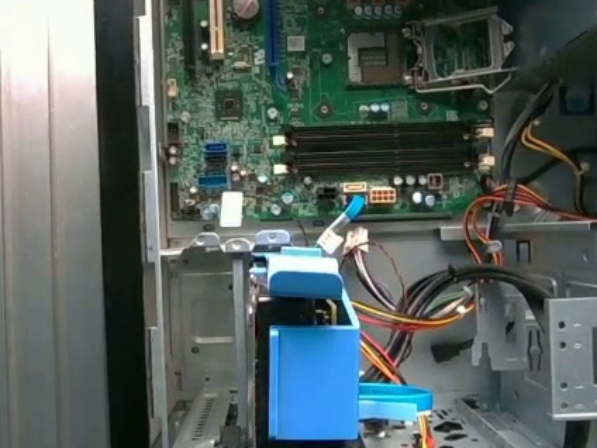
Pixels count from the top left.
<question>please estimate depth for the spot at pixel (354, 340)
In millimeters, please. Just the number.</question>
<answer>122</answer>
<question>Give me the depth of the spot at pixel (294, 78). In millimeters, please. Just the number.</question>
<answer>421</answer>
<question>Estimate how far from the lens the spot at pixel (361, 72) is. In millimeters, please. Just the number.</question>
<answer>422</answer>
<question>How far is the spot at pixel (71, 31) from where the picture was taken in millimeters? Just the number.</question>
<answer>433</answer>
<question>Give me the depth of the spot at pixel (387, 176). In millimeters, please. Just the number.</question>
<answer>422</answer>
